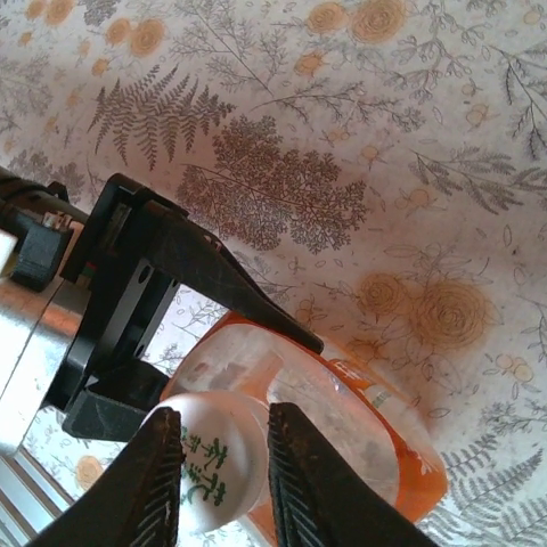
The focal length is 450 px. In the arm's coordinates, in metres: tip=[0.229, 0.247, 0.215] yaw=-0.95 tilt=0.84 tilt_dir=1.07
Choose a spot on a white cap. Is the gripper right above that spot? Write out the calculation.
White cap: pixel (217, 467)
Where the gripper would land: (227, 426)
Error right in the picture ≈ -0.002 m
Error up in the picture ≈ -0.008 m
Picture right, in the arm's axes = (cos(yaw), sin(yaw)) = (cos(-0.95), sin(-0.95)) = (0.582, -0.813)
Picture up, in the arm's axes = (-sin(yaw), cos(yaw)) = (0.813, 0.582)
Move = error right * picture right + error up * picture up = -0.002 * (0.582, -0.813) + (-0.008) * (0.813, 0.582) = (-0.008, -0.003) m
Goal = tip + move = (0.229, 0.247) + (-0.008, -0.003) = (0.221, 0.244) m
Distance to move = sqrt((-0.008)^2 + (-0.003)^2) = 0.009 m
Lined up (within 0.02 m)? 0.009 < 0.02, so yes
